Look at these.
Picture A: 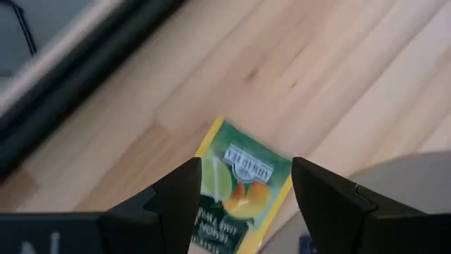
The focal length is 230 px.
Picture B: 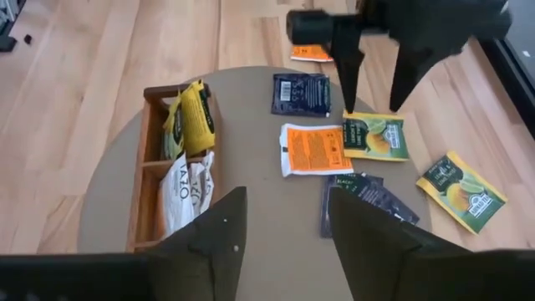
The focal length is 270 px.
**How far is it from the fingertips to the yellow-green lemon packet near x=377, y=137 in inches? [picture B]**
9.7 in.

